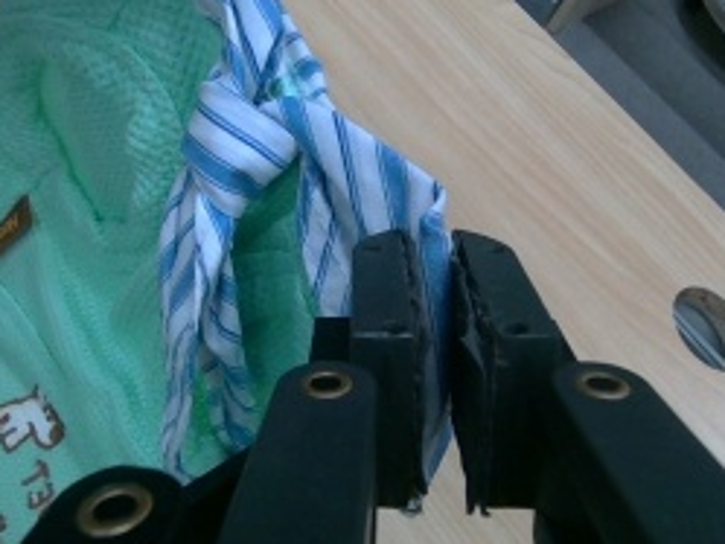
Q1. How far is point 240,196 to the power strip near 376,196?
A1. I don't see any power strip in this image.

